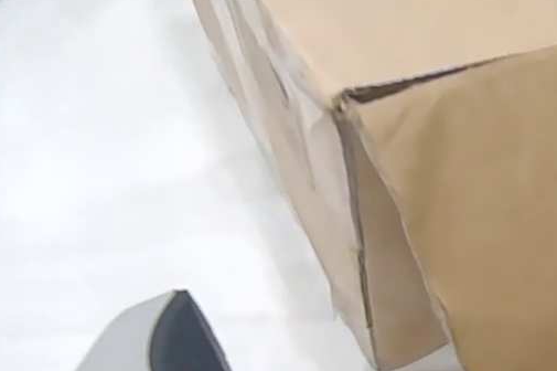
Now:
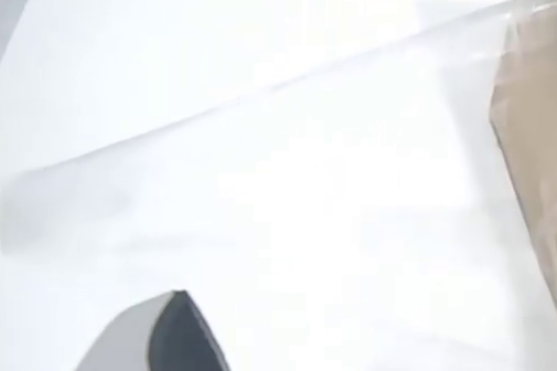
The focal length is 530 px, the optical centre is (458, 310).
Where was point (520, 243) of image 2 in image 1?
[269, 194]
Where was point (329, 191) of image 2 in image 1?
[51, 196]
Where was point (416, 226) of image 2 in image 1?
[154, 207]
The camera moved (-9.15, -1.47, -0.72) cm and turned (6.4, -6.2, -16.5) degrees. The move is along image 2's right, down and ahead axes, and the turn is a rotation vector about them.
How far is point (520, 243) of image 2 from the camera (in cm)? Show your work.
In image 1: (269, 194)
Lens distortion: small
With the camera's turn undone = (269, 194) rotated by (-6.4, 6.2, 16.5) degrees = (364, 218)
Shift in x = 364 - 520 = -156 px
Pixels from centre = 364 - 458 = -94 px
Depth = (focal length * move right - pixels from centre * move ahead) / shift = (530 * (-9.15) - (-94) * (-0.72)) / (-156) = (-4849.5 - 67.68) / (-156) = -4917.18 / (-156) = 31.5 cm
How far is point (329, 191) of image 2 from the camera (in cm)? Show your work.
In image 1: (51, 196)
Lens distortion: too large to triangulate
Estimated depth ~ 31.5 cm
